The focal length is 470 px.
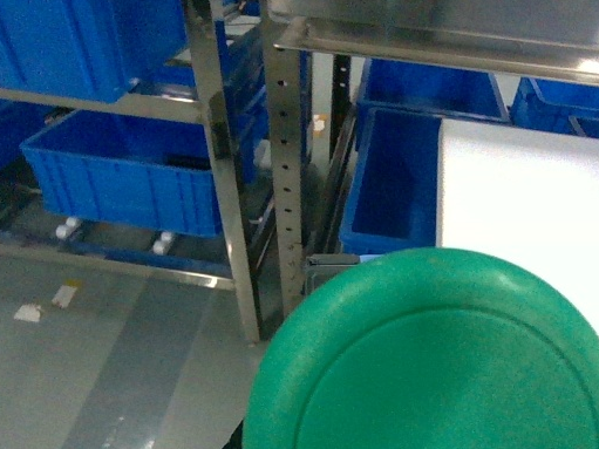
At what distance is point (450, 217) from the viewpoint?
42.9 cm

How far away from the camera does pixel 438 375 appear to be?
68 mm

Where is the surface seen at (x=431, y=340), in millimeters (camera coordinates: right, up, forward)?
(20, -17, 68)

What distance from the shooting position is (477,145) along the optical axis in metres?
0.51

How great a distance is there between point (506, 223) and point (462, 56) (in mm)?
169

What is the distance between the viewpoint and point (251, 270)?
0.97 m

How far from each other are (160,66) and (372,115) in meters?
0.47

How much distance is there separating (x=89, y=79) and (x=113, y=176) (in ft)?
1.40

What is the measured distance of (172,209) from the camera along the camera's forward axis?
1048 millimetres

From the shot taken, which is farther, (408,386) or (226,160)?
(226,160)

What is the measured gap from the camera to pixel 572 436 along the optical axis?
0.206 feet

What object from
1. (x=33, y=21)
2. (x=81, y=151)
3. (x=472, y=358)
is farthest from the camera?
(x=81, y=151)

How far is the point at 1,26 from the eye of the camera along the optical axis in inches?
23.86

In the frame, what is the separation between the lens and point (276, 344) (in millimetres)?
79

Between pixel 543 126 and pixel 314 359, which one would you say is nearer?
pixel 314 359

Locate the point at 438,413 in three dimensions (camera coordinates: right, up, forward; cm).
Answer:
(2.1, -2.9, 6.9)

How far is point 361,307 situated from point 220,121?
2.191ft
